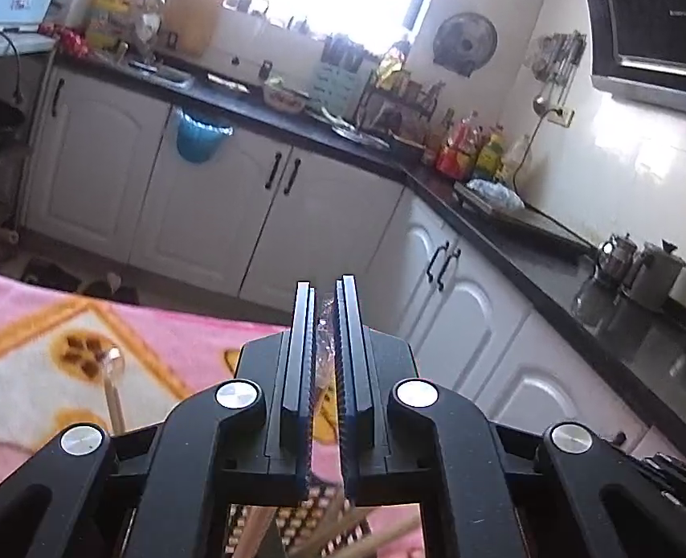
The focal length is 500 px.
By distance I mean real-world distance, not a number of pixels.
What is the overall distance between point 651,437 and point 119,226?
1581mm

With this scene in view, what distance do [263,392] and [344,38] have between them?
2107 mm

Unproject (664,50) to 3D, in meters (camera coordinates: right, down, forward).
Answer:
(0.986, -0.624, 1.142)

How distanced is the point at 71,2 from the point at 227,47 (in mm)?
694

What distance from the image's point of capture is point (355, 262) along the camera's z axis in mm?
1756

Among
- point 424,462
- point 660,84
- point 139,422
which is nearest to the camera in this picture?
point 424,462

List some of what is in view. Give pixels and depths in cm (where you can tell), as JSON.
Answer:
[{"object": "dark slotted utensil basket", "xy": [310, 547], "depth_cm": 35.2}, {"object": "dark counter", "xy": [569, 293]}]

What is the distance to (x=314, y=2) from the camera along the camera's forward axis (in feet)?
6.26

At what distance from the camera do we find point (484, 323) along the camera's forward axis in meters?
1.11

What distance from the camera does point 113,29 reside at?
5.113 feet

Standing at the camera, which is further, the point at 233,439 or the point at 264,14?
the point at 264,14

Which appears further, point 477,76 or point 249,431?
point 477,76

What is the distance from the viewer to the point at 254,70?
1.91 metres

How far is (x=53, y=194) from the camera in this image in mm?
1446

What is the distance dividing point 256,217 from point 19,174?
0.82 metres

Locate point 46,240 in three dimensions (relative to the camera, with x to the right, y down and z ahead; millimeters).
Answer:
(-1032, -94, 1512)

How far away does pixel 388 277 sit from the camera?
162.8 cm

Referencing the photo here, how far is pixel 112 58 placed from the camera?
1.39 metres
